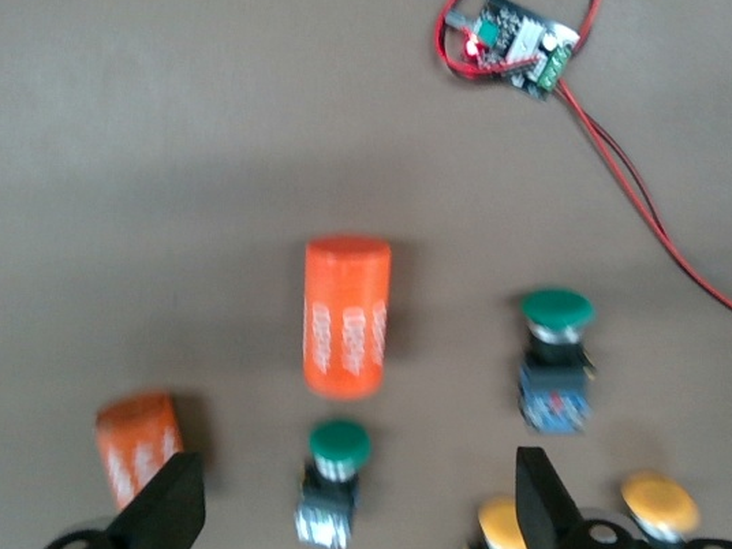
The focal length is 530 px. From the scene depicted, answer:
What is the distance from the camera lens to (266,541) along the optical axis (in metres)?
0.391

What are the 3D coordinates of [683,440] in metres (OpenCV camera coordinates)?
(0.199, 0.104, 0.320)

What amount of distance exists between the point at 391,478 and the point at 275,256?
0.556 ft

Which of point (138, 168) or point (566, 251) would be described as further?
point (138, 168)

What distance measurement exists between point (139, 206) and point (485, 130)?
0.208 metres

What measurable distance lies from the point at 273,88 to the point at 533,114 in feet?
0.463

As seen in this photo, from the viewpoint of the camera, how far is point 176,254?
12.99 inches

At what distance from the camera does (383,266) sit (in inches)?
11.10

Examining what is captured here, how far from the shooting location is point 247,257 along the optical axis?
1.064 feet

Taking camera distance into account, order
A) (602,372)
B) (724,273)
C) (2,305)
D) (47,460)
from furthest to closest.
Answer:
(47,460), (2,305), (602,372), (724,273)

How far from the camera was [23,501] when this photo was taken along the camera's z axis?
41.0 centimetres

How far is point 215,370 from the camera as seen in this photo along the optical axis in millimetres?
353

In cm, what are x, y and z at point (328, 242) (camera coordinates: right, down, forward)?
(-2.1, -1.8, 29.8)

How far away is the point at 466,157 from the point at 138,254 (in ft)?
0.680

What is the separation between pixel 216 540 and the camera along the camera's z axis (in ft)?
1.303

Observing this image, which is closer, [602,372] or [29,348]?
[602,372]

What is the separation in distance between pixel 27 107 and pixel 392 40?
0.215 metres

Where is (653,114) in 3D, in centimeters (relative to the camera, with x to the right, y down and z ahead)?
(15.1, -8.4, 26.5)

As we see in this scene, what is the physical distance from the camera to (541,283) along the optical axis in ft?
0.993

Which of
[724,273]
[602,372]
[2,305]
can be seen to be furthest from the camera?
[2,305]

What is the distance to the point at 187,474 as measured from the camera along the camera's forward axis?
0.142 m

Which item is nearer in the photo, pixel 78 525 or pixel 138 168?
pixel 138 168

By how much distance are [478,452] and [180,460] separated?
0.798ft
